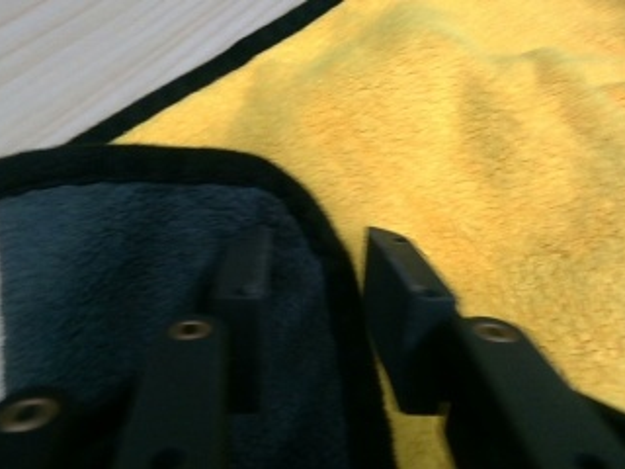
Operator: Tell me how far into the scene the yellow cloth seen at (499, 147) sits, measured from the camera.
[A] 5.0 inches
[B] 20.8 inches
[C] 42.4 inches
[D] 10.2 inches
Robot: [A]
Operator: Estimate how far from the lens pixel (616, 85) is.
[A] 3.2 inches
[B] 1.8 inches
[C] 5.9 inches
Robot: [C]
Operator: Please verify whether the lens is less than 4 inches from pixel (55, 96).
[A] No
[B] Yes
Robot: [A]
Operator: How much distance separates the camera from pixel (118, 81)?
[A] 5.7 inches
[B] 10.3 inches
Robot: [A]
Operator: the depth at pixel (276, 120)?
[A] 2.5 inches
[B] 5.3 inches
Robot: [B]
